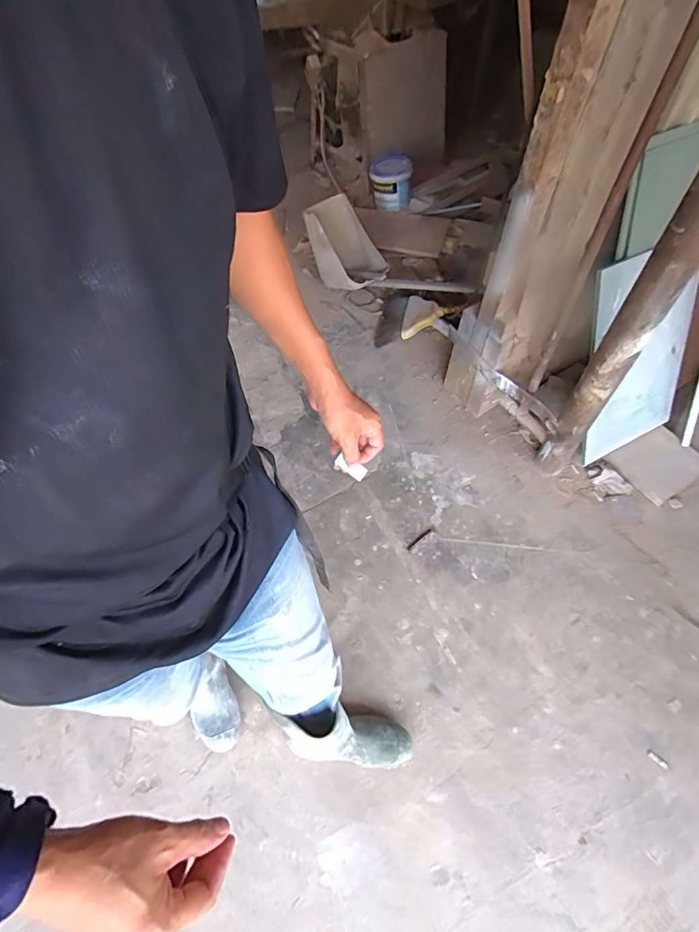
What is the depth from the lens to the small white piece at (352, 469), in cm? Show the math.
Edges: (335, 458), (366, 477)
Real size across the view ≈ 4.7 cm
Size in pixels = √((366 − 335)² + (477 − 458)²) = 36 px
Focal length ≈ 460 px
Distance from the camera = focal length × real size / size in pixels = 460 × 4.7 / 36 = 60.1 cm
